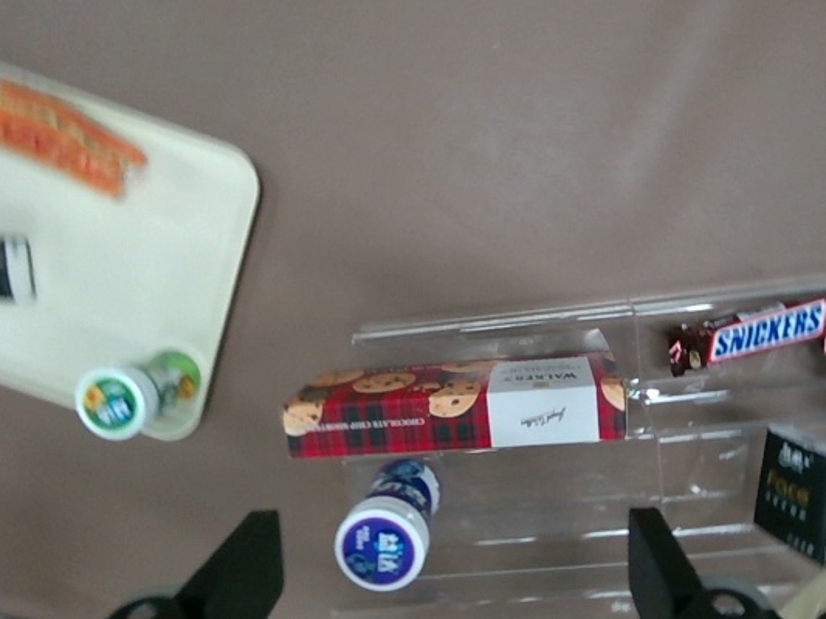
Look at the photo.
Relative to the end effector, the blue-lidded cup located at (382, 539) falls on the left.
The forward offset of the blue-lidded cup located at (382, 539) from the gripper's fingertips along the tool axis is 0.190 meters.
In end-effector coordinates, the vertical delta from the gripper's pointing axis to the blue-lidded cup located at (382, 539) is 0.110 meters down.
